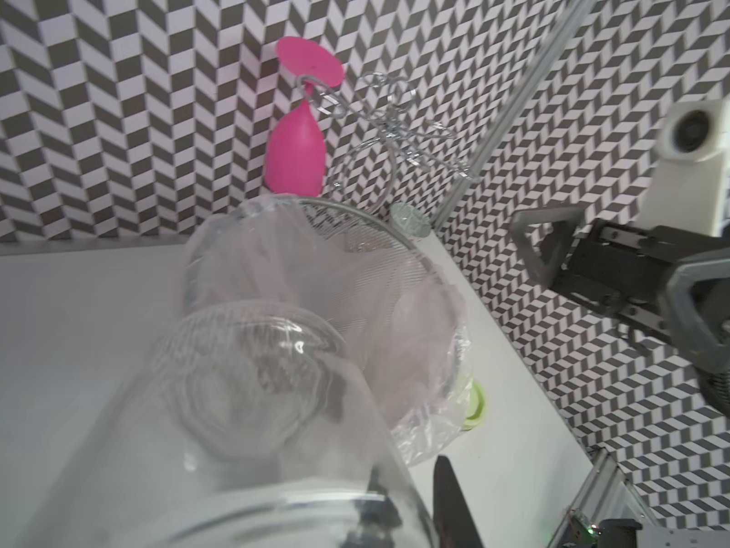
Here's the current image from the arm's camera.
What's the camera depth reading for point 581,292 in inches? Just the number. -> 8.9
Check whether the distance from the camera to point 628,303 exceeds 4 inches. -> yes
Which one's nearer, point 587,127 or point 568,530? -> point 568,530
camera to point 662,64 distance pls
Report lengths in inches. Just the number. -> 19.5
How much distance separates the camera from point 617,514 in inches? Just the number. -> 21.0
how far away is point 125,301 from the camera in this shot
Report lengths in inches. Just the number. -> 18.4
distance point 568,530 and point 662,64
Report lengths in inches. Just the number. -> 30.6
